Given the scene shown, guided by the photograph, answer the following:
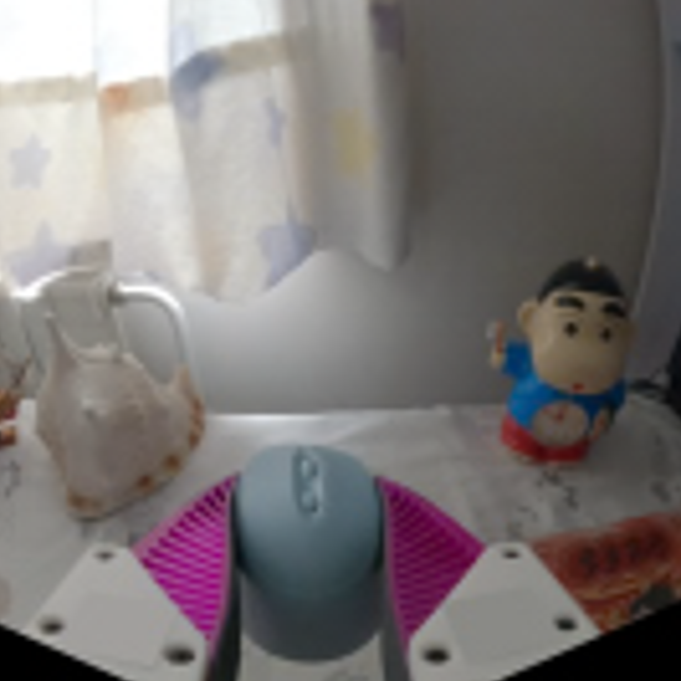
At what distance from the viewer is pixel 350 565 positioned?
0.110 meters

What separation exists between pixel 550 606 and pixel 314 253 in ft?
2.092

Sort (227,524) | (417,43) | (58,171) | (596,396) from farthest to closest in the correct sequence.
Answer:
(58,171), (417,43), (596,396), (227,524)

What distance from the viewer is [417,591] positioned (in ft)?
0.287

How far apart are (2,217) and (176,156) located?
31.8cm

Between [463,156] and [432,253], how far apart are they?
0.519ft

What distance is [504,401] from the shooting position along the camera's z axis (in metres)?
0.821

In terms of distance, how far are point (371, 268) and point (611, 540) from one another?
0.514 metres

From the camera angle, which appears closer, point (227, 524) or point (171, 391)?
point (227, 524)

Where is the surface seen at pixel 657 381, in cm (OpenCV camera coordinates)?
(46.3, 6.8, 52.6)

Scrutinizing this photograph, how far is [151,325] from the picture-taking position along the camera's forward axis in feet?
2.379

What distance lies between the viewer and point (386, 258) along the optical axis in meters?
0.600

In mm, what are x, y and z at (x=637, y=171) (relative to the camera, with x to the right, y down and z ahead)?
(503, -269, 583)

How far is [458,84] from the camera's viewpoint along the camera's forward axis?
0.545 meters

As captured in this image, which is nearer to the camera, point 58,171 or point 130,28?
point 130,28

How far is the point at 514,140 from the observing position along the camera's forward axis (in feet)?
1.908

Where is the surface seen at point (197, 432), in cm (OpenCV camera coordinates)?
(-16.7, 11.1, 50.3)

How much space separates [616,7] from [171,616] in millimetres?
839

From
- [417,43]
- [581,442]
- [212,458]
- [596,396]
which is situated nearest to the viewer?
[596,396]

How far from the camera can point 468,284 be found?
2.298 ft

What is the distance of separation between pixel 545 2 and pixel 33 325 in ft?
3.224

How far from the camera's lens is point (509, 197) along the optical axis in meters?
0.626
